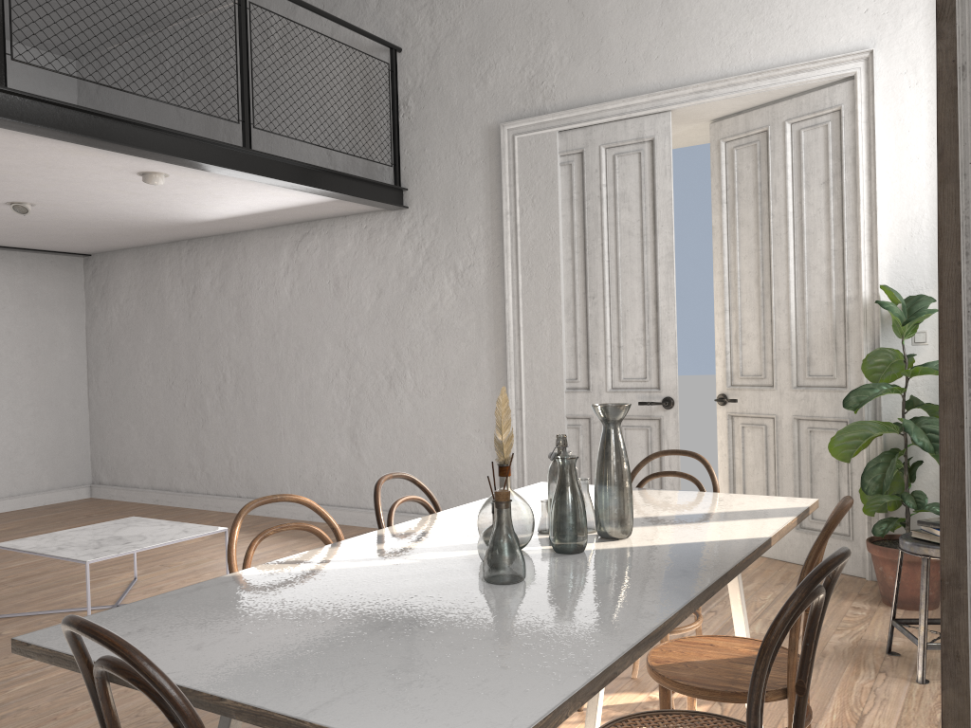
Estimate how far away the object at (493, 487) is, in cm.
211.0
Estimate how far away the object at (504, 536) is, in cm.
198.5
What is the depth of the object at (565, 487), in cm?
239.2
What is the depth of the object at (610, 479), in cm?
241.5
